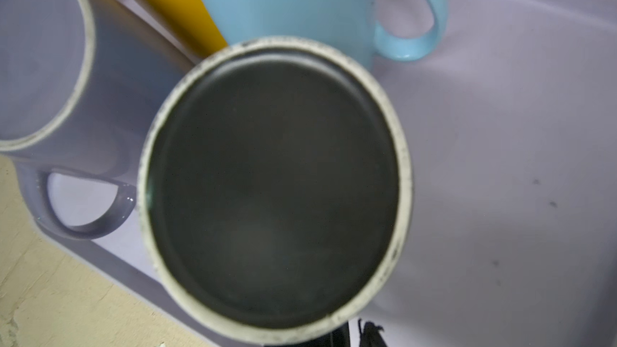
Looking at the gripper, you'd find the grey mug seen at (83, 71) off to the left in this shot.
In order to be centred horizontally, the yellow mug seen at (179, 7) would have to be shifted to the right.
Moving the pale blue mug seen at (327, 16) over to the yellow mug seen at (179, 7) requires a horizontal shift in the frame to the left.
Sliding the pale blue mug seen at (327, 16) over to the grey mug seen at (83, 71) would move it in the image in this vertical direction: down.
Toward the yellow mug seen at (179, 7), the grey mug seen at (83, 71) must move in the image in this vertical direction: up.
